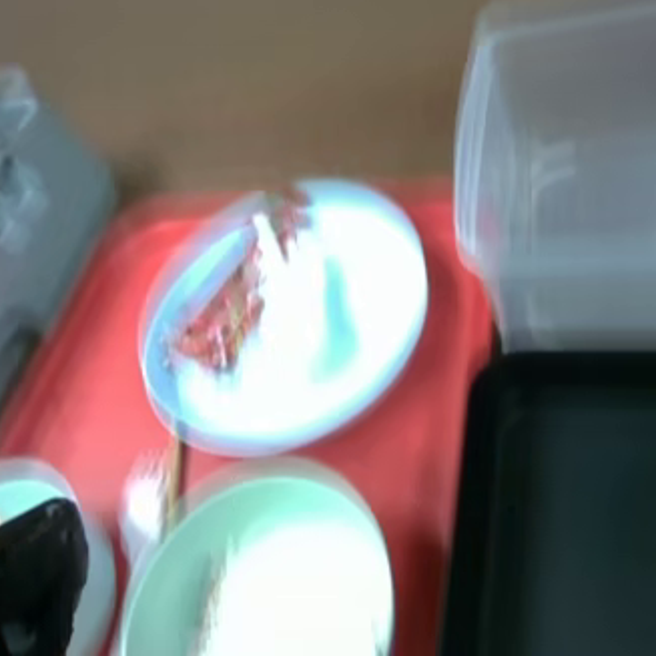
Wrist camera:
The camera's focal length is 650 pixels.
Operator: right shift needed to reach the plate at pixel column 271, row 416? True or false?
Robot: false
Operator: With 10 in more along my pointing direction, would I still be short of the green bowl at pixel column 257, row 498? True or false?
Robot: false
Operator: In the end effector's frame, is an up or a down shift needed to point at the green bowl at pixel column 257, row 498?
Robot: down
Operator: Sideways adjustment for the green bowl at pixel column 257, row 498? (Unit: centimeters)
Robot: left by 6.7 cm
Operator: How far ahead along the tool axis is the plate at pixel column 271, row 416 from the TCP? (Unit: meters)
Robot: around 0.239 m
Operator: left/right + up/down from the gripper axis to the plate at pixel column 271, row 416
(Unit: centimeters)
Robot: left by 7.3 cm and down by 14.8 cm
